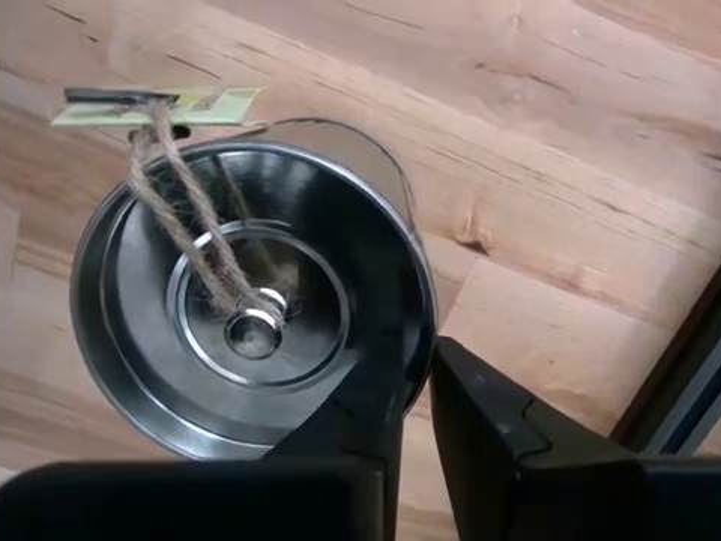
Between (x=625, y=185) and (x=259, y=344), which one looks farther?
(x=625, y=185)

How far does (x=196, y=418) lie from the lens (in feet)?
0.415

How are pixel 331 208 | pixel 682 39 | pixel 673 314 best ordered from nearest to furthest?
pixel 331 208 → pixel 682 39 → pixel 673 314

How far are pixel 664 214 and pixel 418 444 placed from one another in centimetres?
13.7

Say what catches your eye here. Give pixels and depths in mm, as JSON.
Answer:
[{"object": "silver cup", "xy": [247, 293], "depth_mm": 112}]

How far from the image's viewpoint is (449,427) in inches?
3.34

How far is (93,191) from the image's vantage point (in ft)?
0.613

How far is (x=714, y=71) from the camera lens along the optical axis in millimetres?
161

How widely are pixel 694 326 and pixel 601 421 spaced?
0.181ft

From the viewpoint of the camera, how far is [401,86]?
168 millimetres

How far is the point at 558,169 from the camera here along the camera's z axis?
17.5 centimetres

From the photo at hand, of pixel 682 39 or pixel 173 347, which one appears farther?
pixel 682 39

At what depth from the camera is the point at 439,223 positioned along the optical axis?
184 mm

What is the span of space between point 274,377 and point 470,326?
0.333 ft

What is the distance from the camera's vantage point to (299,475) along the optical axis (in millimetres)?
35

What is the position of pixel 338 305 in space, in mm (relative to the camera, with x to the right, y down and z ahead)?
(-5, 8, 111)

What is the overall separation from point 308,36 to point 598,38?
0.320ft

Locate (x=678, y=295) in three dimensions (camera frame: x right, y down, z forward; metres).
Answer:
(0.125, 0.010, 0.187)
